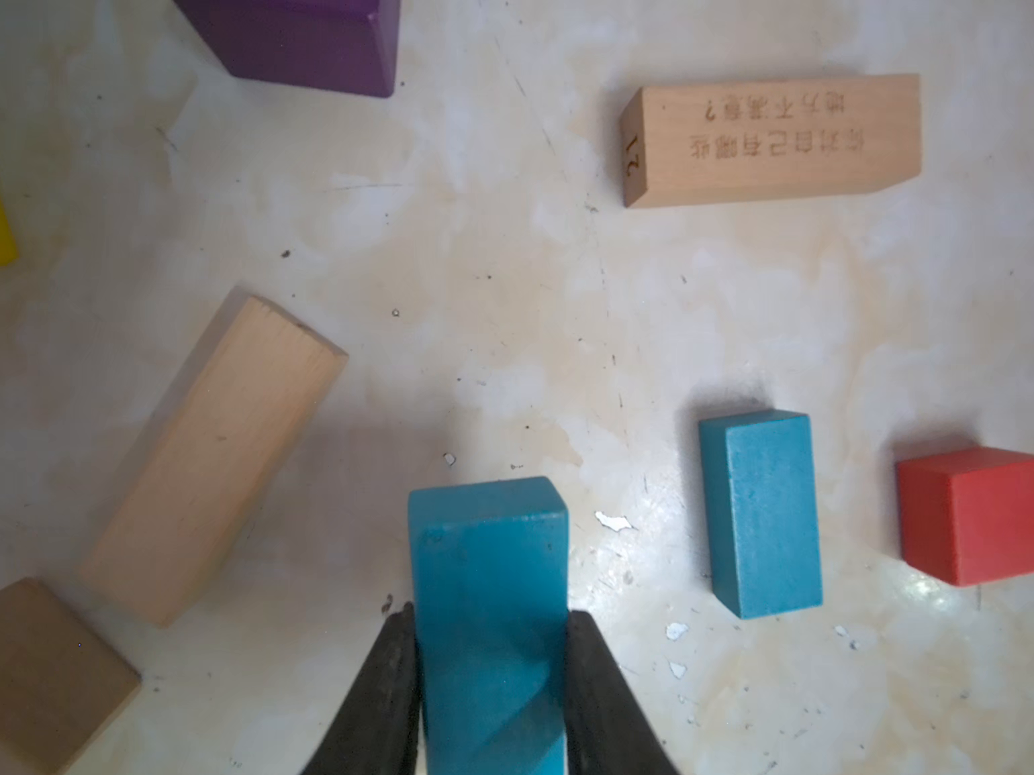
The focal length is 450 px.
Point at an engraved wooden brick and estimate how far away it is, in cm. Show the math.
Position in the image: (771, 138)
Endpoints: (622, 148), (922, 132)
Span in pixels = √((922 − 622)² + (148 − 132)²) = 300 px
True span ≈ 7.7 cm
Depth = focal length × true span ÷ span in pixels = 450 × 7.7 ÷ 300 = 11.6 cm
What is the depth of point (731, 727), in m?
0.133
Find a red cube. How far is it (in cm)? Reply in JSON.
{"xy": [973, 517], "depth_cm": 12.2}
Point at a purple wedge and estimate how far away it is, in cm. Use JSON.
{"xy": [308, 40], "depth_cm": 9.6}
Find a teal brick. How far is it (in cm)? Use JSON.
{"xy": [491, 552], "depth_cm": 7.7}
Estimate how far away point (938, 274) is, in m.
0.132
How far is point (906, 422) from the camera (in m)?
0.133
